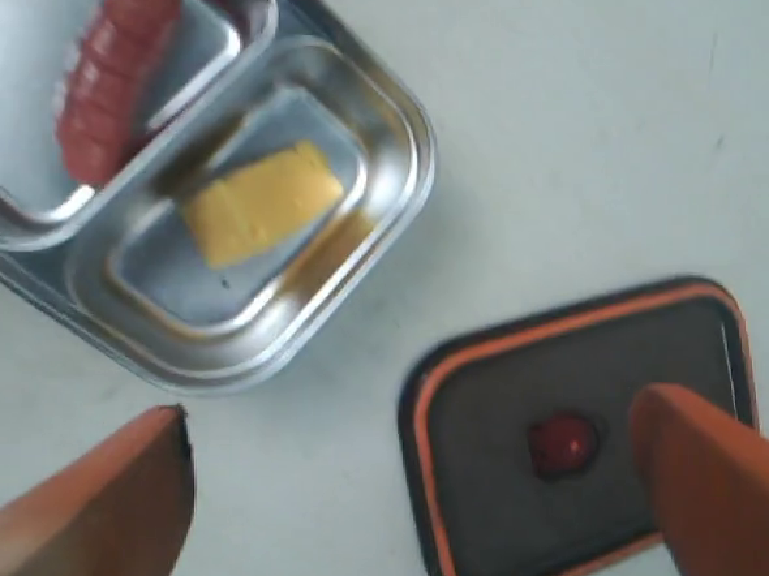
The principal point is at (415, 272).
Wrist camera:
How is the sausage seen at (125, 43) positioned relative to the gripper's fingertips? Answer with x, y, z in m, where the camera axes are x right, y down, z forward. (-0.118, -0.125, 0.140)
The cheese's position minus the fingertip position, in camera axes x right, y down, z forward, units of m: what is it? (-0.068, -0.061, 0.152)
